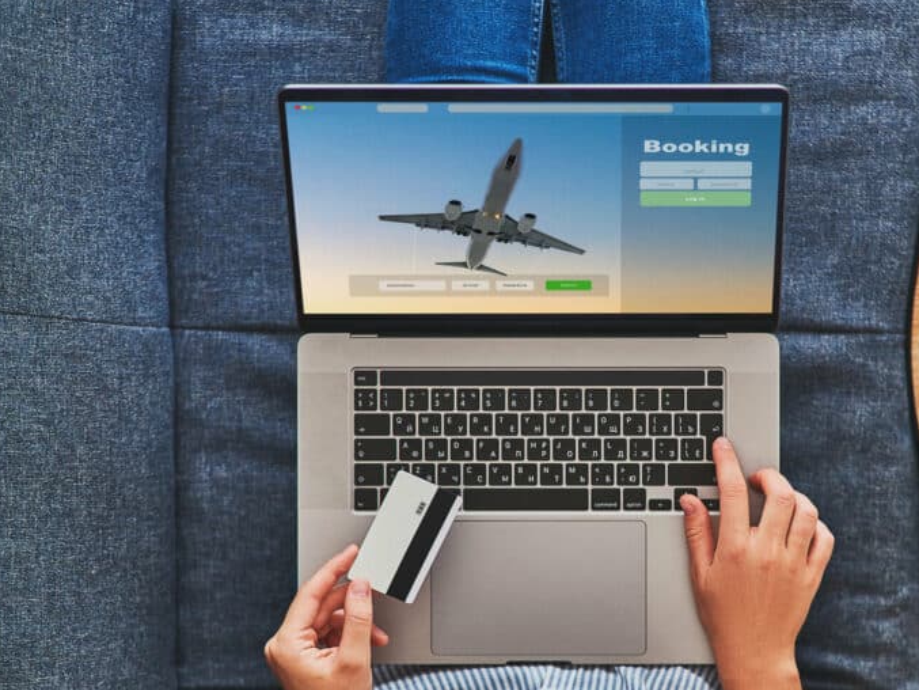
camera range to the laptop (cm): 96
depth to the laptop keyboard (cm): 97
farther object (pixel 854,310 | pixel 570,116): pixel 854,310
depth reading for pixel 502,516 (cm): 97
